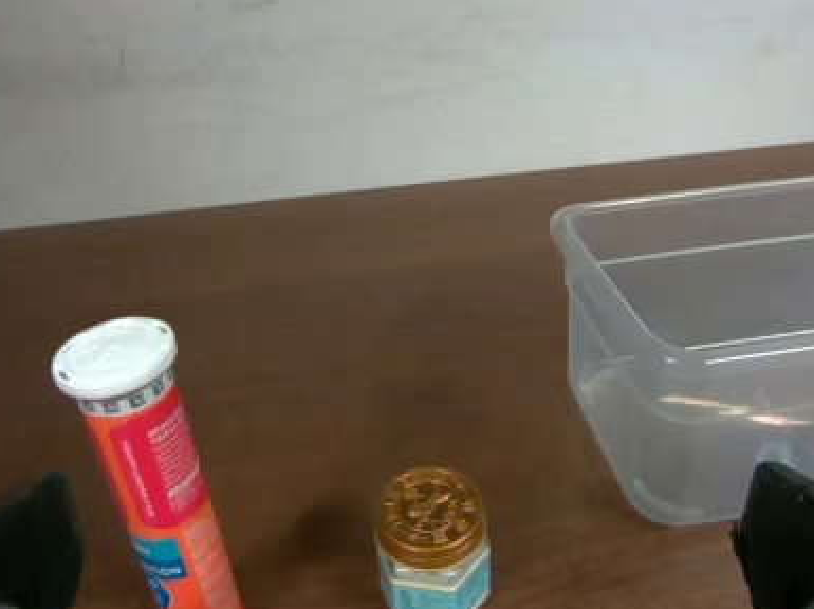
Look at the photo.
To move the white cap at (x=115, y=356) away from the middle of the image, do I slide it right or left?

left

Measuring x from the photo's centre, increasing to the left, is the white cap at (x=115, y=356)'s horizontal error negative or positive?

positive

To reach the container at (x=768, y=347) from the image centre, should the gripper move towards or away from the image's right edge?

towards

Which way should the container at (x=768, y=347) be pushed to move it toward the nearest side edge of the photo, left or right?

right

